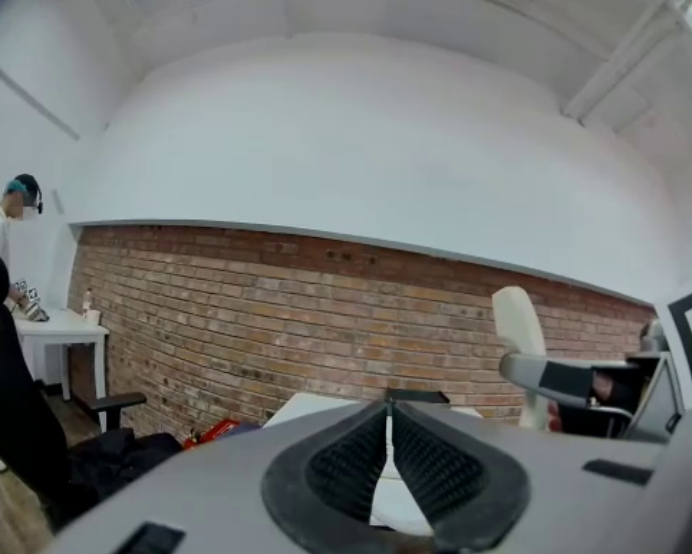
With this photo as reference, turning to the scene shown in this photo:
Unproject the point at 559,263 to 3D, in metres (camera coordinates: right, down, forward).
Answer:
(1.012, -0.089, 0.739)

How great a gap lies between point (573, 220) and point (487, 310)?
72.5 cm

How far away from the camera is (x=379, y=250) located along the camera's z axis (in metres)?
0.990

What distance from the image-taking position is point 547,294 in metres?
0.853

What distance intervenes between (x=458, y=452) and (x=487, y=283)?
1.068 metres

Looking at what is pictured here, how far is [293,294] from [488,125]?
1353 mm

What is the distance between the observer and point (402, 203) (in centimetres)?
86.7

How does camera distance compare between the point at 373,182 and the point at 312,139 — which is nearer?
the point at 373,182

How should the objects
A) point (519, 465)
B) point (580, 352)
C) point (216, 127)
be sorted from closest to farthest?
point (519, 465)
point (580, 352)
point (216, 127)

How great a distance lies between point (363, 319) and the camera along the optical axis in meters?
0.934

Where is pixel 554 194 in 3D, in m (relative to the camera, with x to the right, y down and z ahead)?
(1.070, -0.473, 0.790)

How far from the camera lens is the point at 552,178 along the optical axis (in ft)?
2.632

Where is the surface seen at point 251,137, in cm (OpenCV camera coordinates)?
(-51.3, -73.0, 103.5)

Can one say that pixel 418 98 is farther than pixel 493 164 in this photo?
Yes

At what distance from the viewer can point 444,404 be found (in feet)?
2.281

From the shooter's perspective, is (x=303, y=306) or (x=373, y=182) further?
(x=303, y=306)

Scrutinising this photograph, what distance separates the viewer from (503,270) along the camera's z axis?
0.906m

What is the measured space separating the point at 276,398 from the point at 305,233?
0.745 metres

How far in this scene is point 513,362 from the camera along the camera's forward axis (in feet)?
0.421

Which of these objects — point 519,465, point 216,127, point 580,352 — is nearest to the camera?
point 519,465

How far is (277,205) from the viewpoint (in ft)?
3.040

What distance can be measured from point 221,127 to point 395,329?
1463 millimetres

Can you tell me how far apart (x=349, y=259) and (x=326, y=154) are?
0.501 meters
